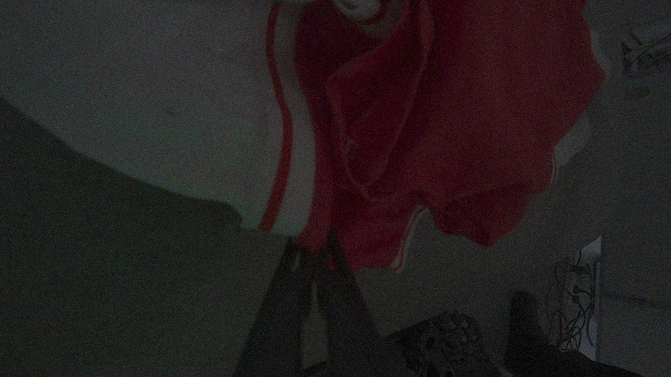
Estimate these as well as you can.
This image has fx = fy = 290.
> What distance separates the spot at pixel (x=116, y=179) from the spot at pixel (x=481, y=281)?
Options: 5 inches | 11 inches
11 inches
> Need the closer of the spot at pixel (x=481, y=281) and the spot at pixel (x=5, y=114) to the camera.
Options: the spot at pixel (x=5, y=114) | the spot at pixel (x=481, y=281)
the spot at pixel (x=5, y=114)
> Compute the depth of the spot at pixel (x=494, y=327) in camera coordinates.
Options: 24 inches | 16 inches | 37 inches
37 inches
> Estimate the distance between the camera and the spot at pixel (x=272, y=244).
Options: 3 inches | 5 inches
5 inches
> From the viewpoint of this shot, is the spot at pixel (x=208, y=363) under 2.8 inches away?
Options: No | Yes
No
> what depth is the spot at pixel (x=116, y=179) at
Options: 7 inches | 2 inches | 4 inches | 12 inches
4 inches
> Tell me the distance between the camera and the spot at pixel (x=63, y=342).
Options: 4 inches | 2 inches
4 inches
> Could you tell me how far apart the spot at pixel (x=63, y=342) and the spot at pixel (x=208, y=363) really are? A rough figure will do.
2 inches
